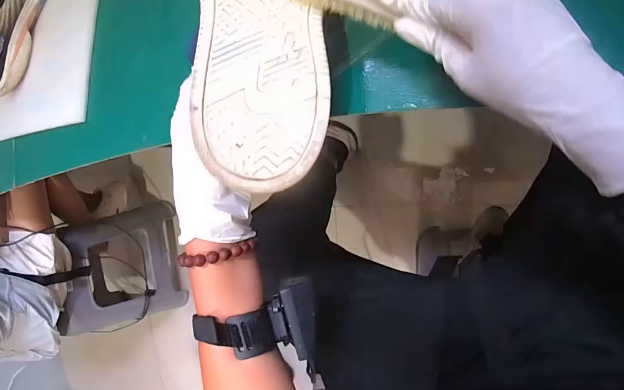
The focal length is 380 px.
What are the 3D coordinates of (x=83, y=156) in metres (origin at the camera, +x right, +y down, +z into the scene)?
(-0.284, -0.060, 0.419)

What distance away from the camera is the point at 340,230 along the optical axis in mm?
1050

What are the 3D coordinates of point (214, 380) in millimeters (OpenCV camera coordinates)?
(-79, 149, 278)

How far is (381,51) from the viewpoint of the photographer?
0.287 meters

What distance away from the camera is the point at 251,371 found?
0.910 feet

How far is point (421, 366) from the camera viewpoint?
14.99 inches

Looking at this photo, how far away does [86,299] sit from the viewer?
885 mm

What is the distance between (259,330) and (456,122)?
0.837 meters

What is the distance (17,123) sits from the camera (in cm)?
47.9

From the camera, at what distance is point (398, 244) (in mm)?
1007

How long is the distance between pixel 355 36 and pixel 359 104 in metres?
0.058

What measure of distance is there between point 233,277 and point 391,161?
78.2 cm

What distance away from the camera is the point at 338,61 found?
0.294 metres

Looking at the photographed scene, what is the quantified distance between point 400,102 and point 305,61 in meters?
0.086

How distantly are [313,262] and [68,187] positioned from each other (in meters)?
0.839

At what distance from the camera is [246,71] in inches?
9.03

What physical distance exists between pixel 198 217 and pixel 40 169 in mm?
366

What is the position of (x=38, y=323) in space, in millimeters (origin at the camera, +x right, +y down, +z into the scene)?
(-653, 277, 700)
